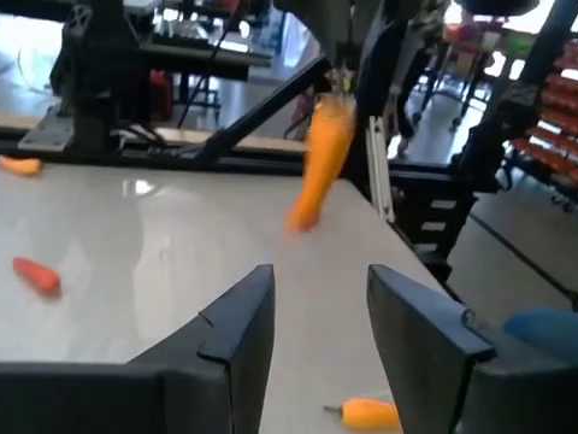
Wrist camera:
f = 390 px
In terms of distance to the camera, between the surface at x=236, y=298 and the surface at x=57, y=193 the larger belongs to the surface at x=57, y=193.
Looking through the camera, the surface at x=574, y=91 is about 3084 millimetres away.
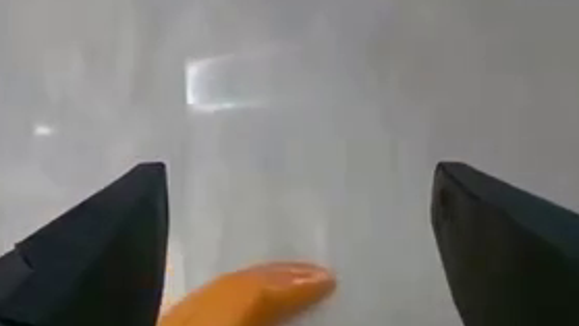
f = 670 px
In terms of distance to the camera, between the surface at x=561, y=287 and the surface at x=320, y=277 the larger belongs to the surface at x=320, y=277.
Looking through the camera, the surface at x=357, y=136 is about 181 millimetres away.
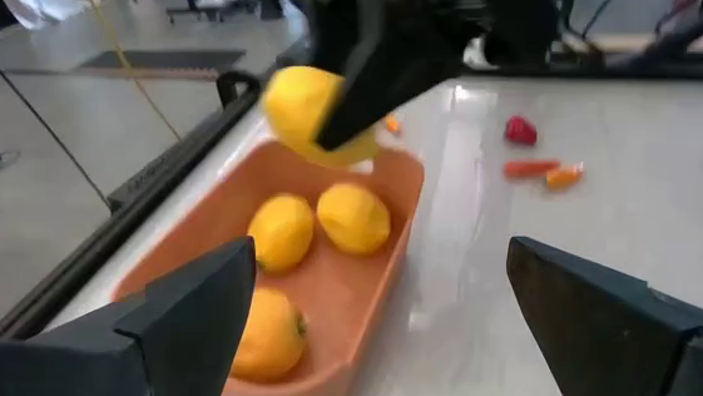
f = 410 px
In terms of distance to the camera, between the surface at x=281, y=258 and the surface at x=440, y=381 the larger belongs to the surface at x=281, y=258.
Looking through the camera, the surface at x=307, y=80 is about 204 millimetres away.
